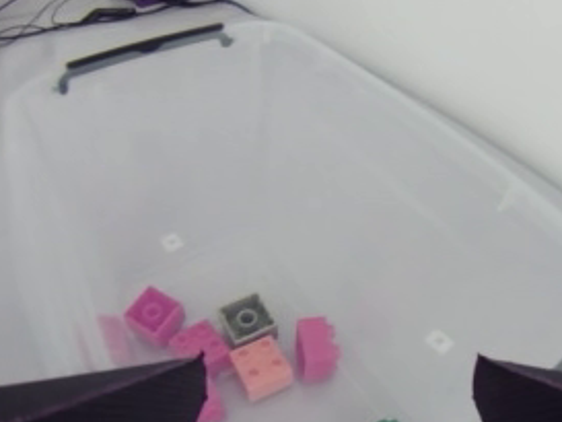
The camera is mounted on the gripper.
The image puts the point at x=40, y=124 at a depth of 254 mm.
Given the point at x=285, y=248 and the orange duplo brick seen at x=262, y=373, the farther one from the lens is the point at x=285, y=248.
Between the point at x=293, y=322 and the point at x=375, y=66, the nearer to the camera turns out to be the point at x=293, y=322.
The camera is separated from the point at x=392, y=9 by 579 mm.
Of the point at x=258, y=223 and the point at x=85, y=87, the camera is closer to the point at x=85, y=87.
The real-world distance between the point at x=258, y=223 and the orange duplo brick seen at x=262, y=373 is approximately 154 mm.
